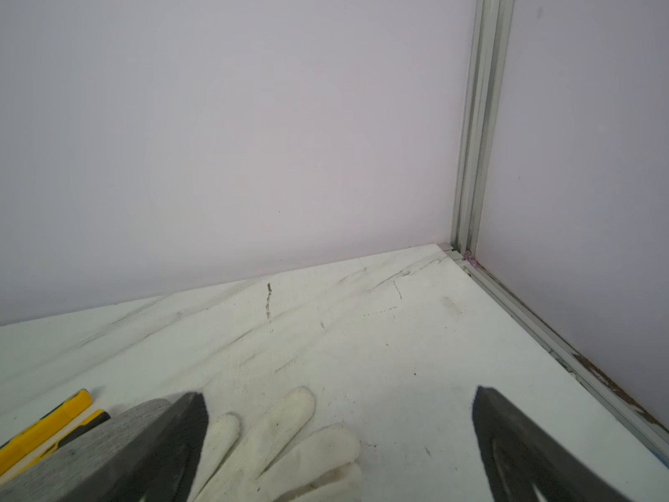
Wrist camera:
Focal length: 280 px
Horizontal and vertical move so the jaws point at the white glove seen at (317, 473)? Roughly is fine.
Left: 1 centimeter, down: 14 centimeters
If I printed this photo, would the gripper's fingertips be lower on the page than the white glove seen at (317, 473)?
No
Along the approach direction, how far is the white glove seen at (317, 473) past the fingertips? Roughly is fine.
5 centimeters
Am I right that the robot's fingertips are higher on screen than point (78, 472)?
Yes
